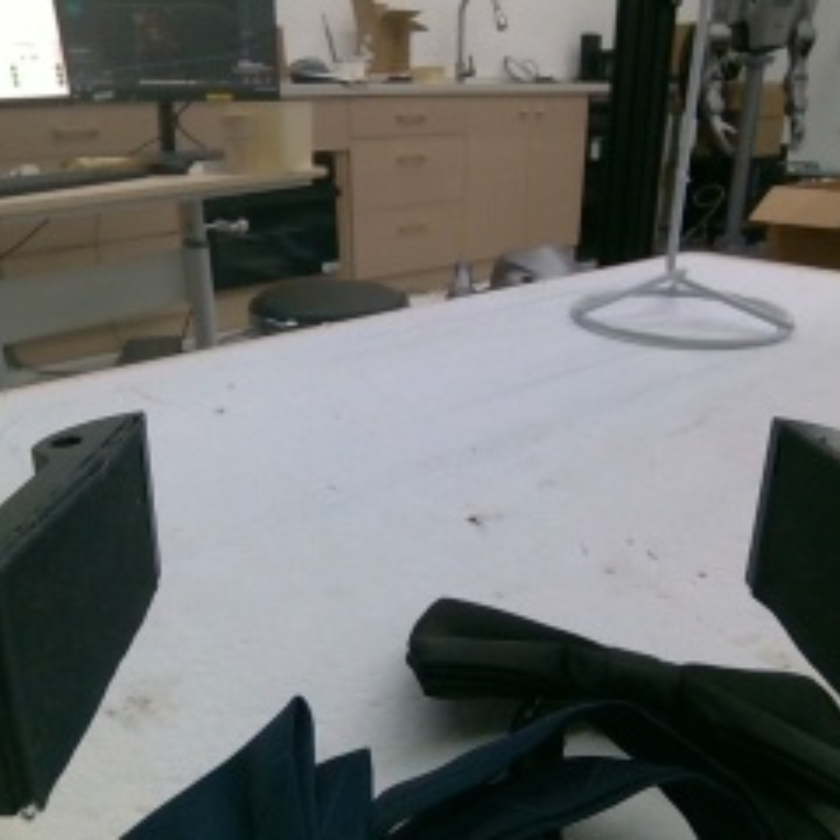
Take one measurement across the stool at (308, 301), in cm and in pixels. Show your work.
Real size ≈ 28.9 cm
Opposite edges: (250, 313), (387, 287)
Apparent size = √((387 - 250)² + (313 - 287)²) = 139 px
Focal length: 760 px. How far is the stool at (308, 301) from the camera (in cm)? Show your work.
Depth = focal length · real size / apparent size = 760 · 28.9 / 139 = 158.0 cm
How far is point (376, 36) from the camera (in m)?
3.01
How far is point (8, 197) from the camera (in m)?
1.35
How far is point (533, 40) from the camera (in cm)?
344.3
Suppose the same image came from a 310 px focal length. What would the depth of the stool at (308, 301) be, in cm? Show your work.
Depth = focal length · real size / apparent size = 310 · 28.9 / 139 = 64.5 cm
